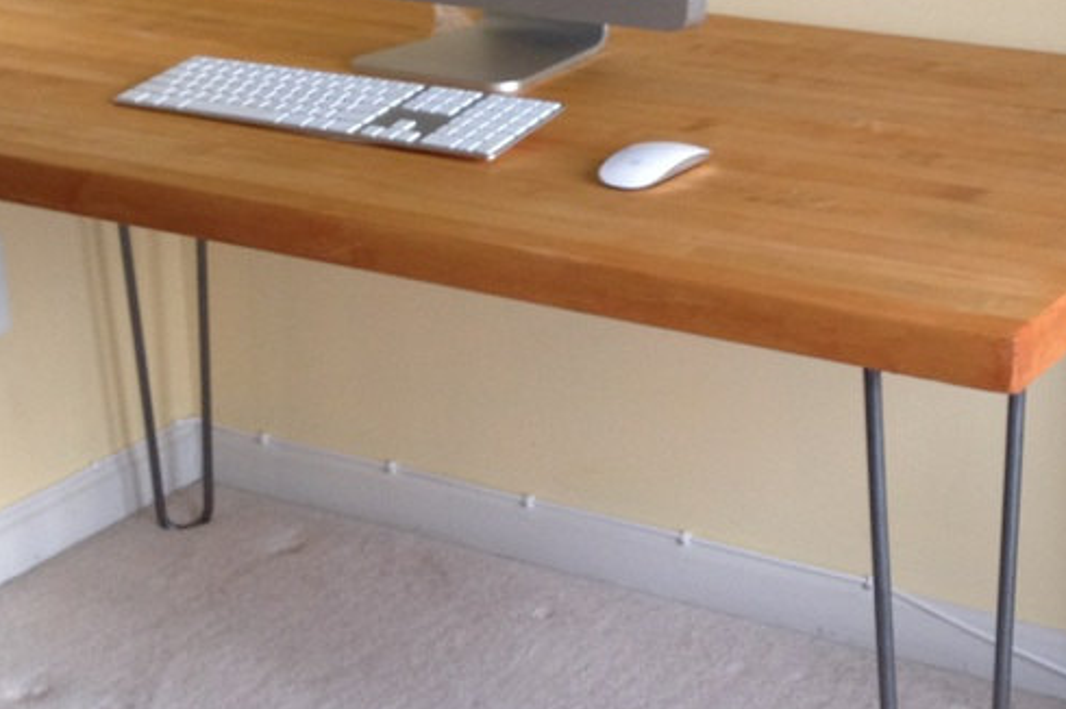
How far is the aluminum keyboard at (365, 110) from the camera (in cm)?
175.0
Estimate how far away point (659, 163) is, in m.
1.592
